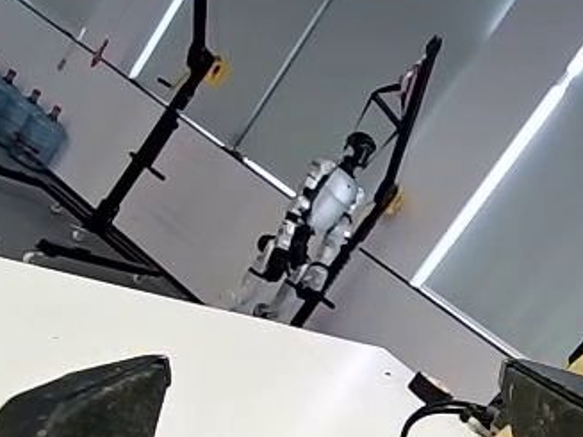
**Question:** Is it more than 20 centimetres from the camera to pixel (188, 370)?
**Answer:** Yes

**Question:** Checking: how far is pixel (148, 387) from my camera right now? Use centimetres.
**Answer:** 8.9 centimetres

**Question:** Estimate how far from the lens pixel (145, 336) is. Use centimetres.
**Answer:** 55.6 centimetres

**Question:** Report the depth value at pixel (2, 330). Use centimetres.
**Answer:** 41.1 centimetres

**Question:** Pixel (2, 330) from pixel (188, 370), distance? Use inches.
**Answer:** 7.1 inches

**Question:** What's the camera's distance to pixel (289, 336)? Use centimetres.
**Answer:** 91.9 centimetres

